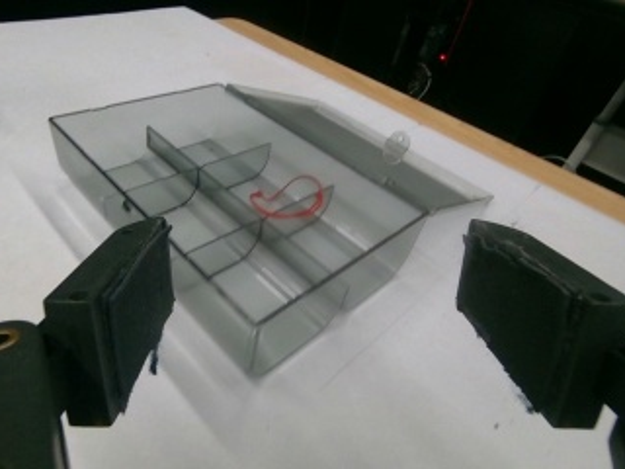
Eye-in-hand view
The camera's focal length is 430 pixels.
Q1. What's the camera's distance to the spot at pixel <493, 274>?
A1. 0.088m.

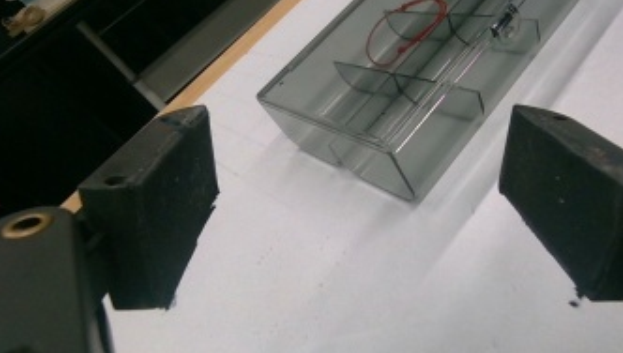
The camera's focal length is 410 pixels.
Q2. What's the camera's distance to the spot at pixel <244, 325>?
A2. 0.216m.

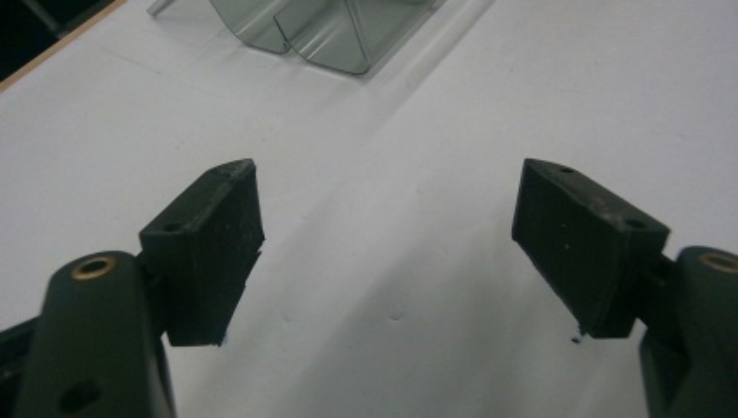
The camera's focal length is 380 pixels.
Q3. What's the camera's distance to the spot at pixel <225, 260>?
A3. 0.085m.

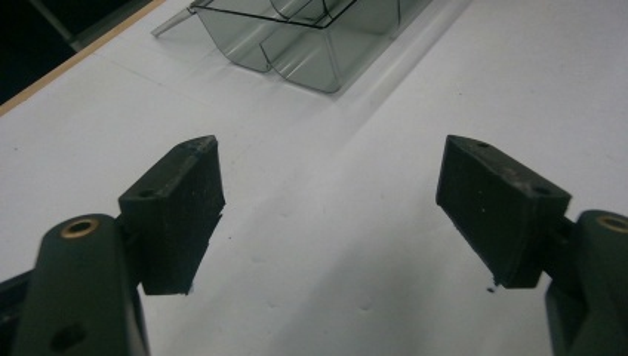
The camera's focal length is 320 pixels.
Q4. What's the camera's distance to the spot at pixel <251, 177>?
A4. 0.170m.

